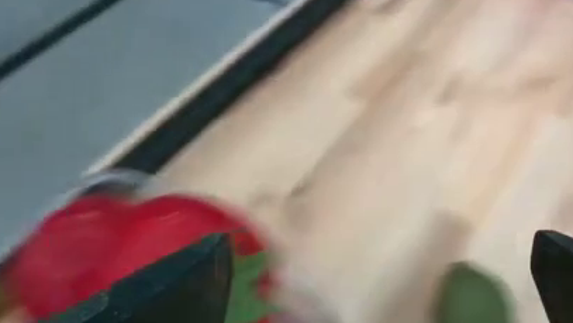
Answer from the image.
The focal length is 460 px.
(1) Tell me the sideways offset of the red tomato at (x=72, y=243) relative to the end effector. Reply in plain English.
Solution: 12.4 cm to the left, approximately.
